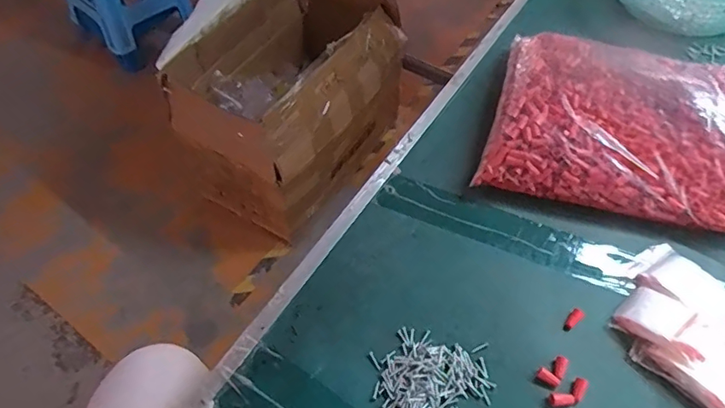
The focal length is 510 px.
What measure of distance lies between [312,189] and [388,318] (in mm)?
844

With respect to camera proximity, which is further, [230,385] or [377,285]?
[377,285]

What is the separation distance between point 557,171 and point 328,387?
376 mm

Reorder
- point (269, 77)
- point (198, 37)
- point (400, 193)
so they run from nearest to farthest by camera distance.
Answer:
point (400, 193) < point (198, 37) < point (269, 77)

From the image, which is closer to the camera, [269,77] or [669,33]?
[669,33]

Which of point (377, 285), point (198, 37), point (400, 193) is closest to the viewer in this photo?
point (377, 285)

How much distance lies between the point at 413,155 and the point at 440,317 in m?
0.25

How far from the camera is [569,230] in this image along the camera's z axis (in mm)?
645

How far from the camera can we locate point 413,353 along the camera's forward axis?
21.46 inches

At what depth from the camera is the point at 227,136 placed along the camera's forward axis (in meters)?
1.26

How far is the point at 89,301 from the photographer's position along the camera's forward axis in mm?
1465

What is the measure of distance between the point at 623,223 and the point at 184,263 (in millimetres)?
1179

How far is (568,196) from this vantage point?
64.8cm

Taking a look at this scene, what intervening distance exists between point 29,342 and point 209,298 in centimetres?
48.4

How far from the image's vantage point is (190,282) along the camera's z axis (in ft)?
4.65

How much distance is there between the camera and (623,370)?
0.54 meters

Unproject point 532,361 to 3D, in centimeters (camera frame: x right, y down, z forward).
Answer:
(17.8, 16.4, 54.3)

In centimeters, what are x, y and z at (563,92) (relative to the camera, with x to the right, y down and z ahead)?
(28.0, -15.6, 71.1)

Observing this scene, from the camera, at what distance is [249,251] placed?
1.51m

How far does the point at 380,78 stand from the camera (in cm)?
144.0

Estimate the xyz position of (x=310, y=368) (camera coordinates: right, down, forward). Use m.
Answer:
(-0.054, 0.169, 0.535)

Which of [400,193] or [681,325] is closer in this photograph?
[681,325]

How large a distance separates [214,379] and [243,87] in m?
1.09
